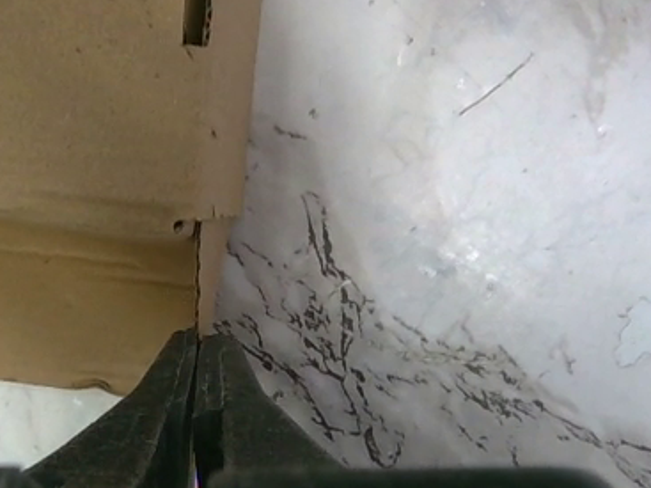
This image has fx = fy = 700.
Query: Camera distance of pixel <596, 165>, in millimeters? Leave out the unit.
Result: 172
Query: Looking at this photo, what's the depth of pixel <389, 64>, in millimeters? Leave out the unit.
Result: 172
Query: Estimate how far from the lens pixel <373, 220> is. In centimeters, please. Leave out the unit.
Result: 17
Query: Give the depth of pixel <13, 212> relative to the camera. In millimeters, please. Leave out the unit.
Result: 125
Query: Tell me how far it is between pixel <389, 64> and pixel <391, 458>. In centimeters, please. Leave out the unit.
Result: 10
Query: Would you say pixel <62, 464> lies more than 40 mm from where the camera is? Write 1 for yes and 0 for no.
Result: 1
